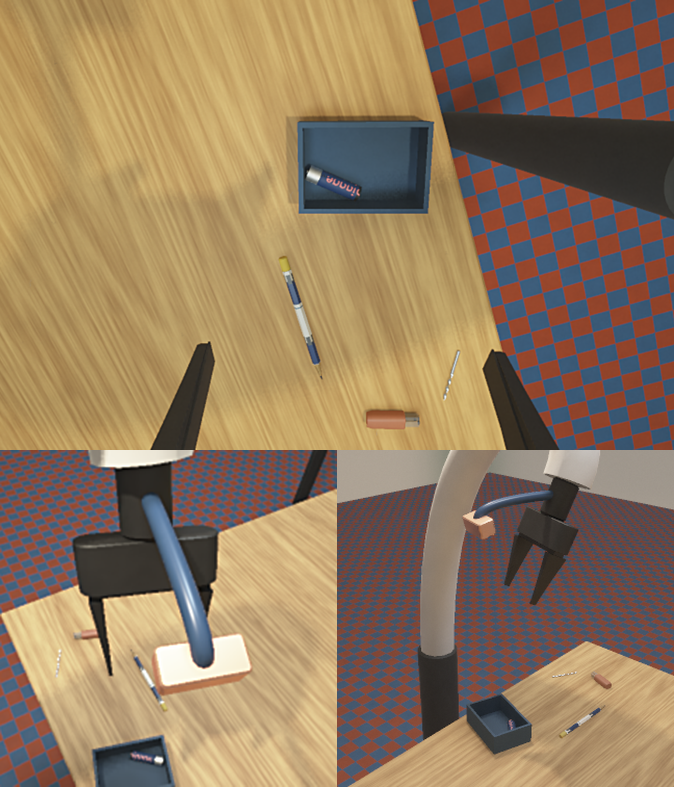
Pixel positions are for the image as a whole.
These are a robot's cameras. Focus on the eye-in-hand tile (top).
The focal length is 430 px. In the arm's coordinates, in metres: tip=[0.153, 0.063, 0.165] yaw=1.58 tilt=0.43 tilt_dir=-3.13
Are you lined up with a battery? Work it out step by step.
Battery: pixel (333, 183)
Spot straight below the gripper: (330, 188)
Error right in the image: about 0.002 m
Error up in the image: about 0.006 m
Image right, in the arm's axes = (cos(yaw), sin(yaw)) = (cos(1.58), sin(1.58)) = (-0.009, 1.000)
Image up, in the arm's axes = (-sin(yaw), cos(yaw)) = (-1.000, -0.009)
Move = error right * image right + error up * image up = 0.002 * (-0.009, 1.000) + 0.006 * (-1.000, -0.009) = (-0.006, 0.002) m
New position = tip + move = (0.153, 0.063) + (-0.006, 0.002) = (0.147, 0.065) m
Distance to move = sqrt((-0.006)^2 + 0.002^2) = 0.006 m
Lined up (within 0.02 m)? 0.006 < 0.02, so yes
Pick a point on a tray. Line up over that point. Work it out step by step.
Tray: pixel (367, 165)
Spot straight below the gripper: (330, 188)
Error right in the image: about 0.032 m
Error up in the image: about 0.020 m
Image right, in the arm's axes = (cos(yaw), sin(yaw)) = (cos(1.58), sin(1.58)) = (-0.009, 1.000)
Image up, in the arm's axes = (-sin(yaw), cos(yaw)) = (-1.000, -0.009)
Move = error right * image right + error up * image up = 0.032 * (-0.009, 1.000) + 0.020 * (-1.000, -0.009) = (-0.020, 0.032) m
New position = tip + move = (0.153, 0.063) + (-0.020, 0.032) = (0.133, 0.095) m
Distance to move = sqrt((-0.020)^2 + 0.032^2) = 0.038 m
Lined up already (within 0.02 m)? 0.038 >= 0.02, so no
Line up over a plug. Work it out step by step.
Plug: pixel (392, 420)
Spot straight below the gripper: (330, 188)
Error right in the image: about 0.070 m
Error up in the image: about -0.242 m
Image right, in the arm's axes = (cos(yaw), sin(yaw)) = (cos(1.58), sin(1.58)) = (-0.009, 1.000)
Image up, in the arm's axes = (-sin(yaw), cos(yaw)) = (-1.000, -0.009)
Move = error right * image right + error up * image up = 0.070 * (-0.009, 1.000) + (-0.242) * (-1.000, -0.009) = (0.241, 0.072) m
New position = tip + move = (0.153, 0.063) + (0.241, 0.072) = (0.394, 0.135) m
Distance to move = sqrt(0.241^2 + 0.072^2) = 0.252 m
Lined up already (within 0.02 m)? 0.252 >= 0.02, so no
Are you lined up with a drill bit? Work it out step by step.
Drill bit: pixel (451, 372)
Spot straight below the gripper: (330, 188)
Error right in the image: about 0.130 m
Error up in the image: about -0.190 m
Image right, in the arm's axes = (cos(yaw), sin(yaw)) = (cos(1.58), sin(1.58)) = (-0.009, 1.000)
Image up, in the arm's axes = (-sin(yaw), cos(yaw)) = (-1.000, -0.009)
Move = error right * image right + error up * image up = 0.130 * (-0.009, 1.000) + (-0.190) * (-1.000, -0.009) = (0.189, 0.132) m
New position = tip + move = (0.153, 0.063) + (0.189, 0.132) = (0.342, 0.195) m
Distance to move = sqrt(0.189^2 + 0.132^2) = 0.231 m
Lined up (within 0.02 m)? 0.231 >= 0.02, so no
